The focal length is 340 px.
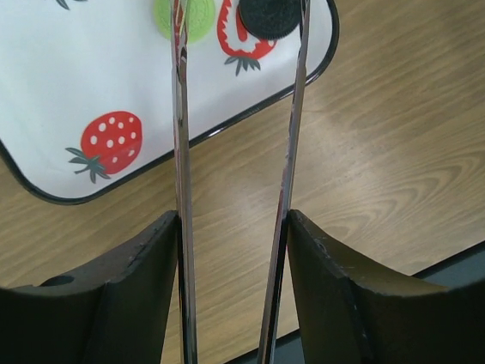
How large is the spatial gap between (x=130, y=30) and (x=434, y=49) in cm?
23.6

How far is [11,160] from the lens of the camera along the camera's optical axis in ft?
0.798

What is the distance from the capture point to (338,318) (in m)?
0.076

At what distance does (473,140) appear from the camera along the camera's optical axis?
0.282 meters

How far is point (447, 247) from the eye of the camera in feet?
0.982

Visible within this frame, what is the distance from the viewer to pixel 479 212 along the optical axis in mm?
295

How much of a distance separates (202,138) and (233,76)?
0.174 feet

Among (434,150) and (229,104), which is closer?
(229,104)

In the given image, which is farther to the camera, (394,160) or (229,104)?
(394,160)

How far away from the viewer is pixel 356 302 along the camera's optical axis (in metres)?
0.065

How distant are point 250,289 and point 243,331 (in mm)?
42

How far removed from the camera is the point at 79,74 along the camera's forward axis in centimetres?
24.7

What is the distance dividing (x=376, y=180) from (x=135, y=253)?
0.237m

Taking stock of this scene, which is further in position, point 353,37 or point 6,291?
point 353,37

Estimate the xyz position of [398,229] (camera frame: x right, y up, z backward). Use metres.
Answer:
(0.136, -0.041, -0.293)

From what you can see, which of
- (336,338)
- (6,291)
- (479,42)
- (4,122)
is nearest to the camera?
(6,291)

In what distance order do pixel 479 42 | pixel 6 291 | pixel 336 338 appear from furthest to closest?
1. pixel 479 42
2. pixel 336 338
3. pixel 6 291

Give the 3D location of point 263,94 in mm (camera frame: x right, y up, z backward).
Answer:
(16, 67, -256)

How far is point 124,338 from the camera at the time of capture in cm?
7.8

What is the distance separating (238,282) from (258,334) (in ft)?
0.178

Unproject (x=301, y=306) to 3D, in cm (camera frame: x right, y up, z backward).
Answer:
(2.1, -4.4, -11.8)

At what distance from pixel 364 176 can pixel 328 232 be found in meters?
0.056

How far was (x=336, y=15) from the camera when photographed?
23.9 centimetres
